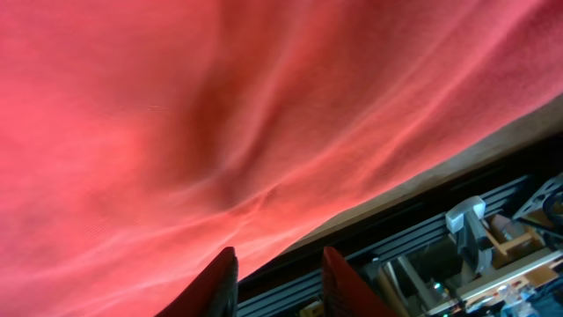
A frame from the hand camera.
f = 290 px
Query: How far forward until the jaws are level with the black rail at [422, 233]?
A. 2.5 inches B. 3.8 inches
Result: B
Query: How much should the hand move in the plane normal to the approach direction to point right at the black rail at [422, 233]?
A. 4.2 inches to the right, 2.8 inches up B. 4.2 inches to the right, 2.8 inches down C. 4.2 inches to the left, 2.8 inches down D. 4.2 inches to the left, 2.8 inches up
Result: B
